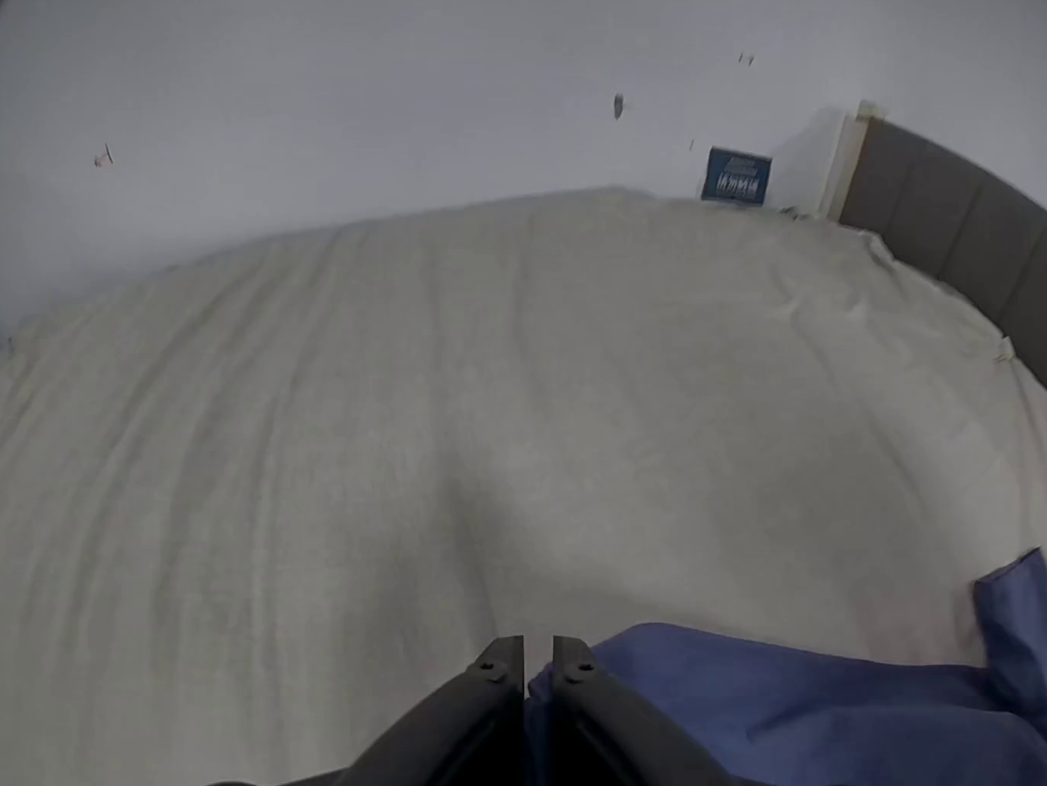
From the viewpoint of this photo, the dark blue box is 77.5 centimetres away.
